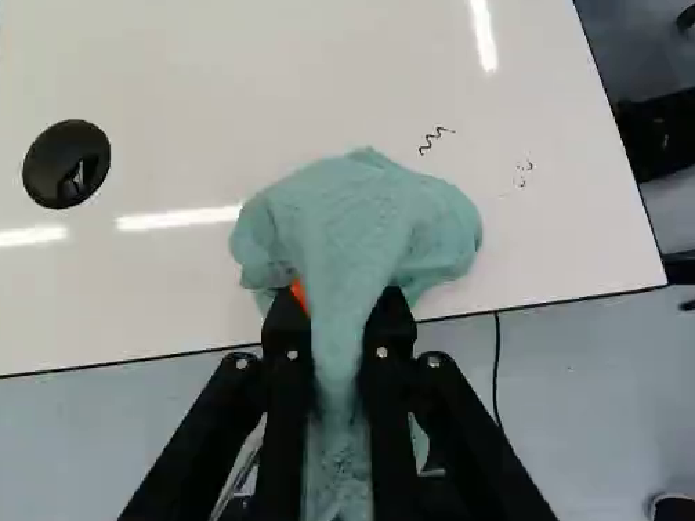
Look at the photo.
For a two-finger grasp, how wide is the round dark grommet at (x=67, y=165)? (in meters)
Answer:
0.077 m
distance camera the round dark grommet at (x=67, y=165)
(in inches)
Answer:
11.7 in
